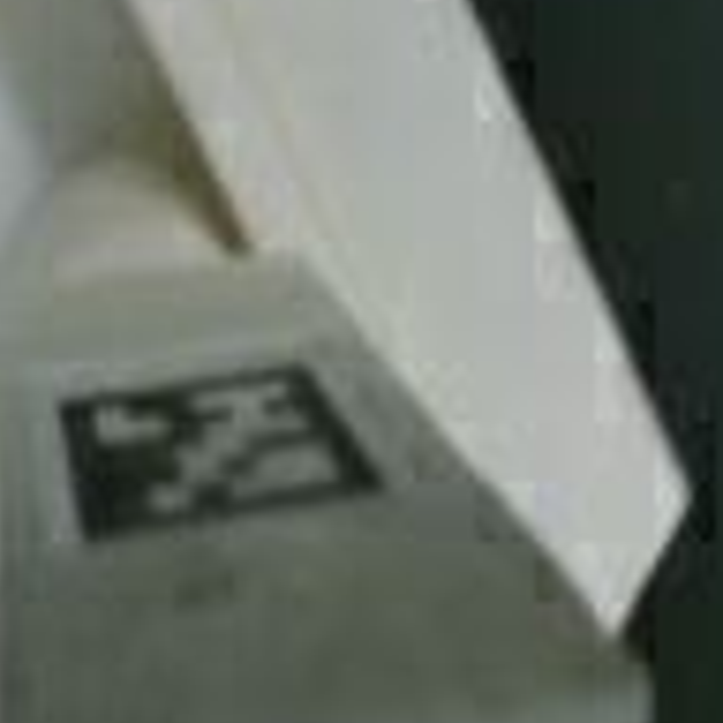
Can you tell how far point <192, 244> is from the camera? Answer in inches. Somewhere near 5.2 in.
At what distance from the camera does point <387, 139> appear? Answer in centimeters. Roughly 12.8 cm.
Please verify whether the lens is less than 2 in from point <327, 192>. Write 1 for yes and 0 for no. 0
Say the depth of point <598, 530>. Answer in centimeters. Depth: 14.2 cm.
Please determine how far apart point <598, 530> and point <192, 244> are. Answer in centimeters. Somewhere around 5.0 cm.
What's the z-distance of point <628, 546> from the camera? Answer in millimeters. The depth is 143 mm.
